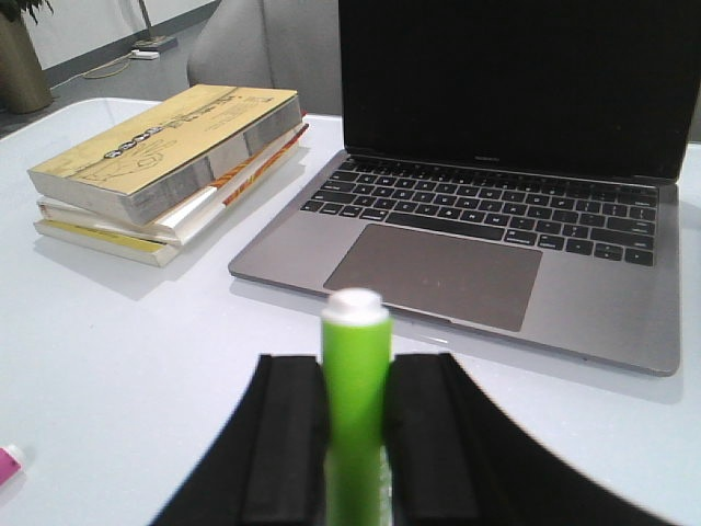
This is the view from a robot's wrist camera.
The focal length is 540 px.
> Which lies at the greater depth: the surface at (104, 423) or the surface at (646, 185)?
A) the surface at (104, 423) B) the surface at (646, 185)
B
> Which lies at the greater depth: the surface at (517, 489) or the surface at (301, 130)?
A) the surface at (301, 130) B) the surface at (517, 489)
A
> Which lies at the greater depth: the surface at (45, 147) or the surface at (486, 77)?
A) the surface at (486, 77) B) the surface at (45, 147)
B
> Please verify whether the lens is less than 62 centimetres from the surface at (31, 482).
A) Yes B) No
A
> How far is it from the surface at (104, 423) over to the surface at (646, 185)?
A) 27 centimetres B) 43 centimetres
B
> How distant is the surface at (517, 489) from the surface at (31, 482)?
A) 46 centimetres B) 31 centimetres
B
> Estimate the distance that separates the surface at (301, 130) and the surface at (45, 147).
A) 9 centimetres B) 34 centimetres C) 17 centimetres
B
